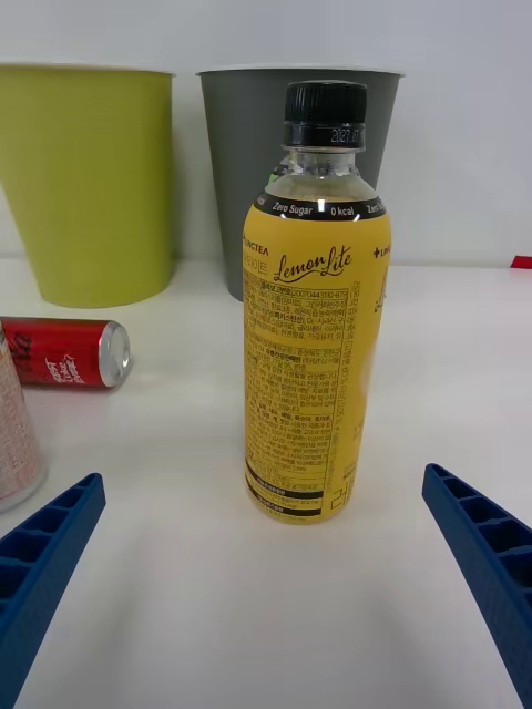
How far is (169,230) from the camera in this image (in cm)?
52.6

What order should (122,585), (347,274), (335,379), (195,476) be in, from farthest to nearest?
(195,476) > (122,585) > (335,379) > (347,274)

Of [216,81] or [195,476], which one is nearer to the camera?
[195,476]

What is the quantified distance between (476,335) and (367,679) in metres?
0.357

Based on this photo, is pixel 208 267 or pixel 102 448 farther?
pixel 208 267

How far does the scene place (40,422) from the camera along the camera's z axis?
1.039 feet

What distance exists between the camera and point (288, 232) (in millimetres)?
160

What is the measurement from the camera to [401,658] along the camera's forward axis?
0.604 feet

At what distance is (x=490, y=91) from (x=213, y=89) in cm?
35.1

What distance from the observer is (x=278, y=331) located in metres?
0.180

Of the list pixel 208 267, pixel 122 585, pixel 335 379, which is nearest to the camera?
pixel 335 379

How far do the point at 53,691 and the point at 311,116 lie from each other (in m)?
0.242

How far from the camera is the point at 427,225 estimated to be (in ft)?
1.993

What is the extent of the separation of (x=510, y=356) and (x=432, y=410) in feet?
0.443

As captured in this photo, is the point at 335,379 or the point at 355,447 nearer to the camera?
the point at 335,379

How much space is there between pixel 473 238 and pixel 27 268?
2.073ft

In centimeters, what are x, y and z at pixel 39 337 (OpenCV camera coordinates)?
(-17.2, -1.4, 33.0)

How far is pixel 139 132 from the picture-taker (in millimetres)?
418

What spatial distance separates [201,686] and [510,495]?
0.664ft

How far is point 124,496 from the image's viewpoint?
25.9cm

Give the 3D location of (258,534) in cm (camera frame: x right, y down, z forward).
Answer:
(-0.3, 9.8, 23.7)

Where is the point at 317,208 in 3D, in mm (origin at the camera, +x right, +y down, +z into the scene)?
(19, -53, 158)

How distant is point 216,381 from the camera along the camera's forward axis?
366mm
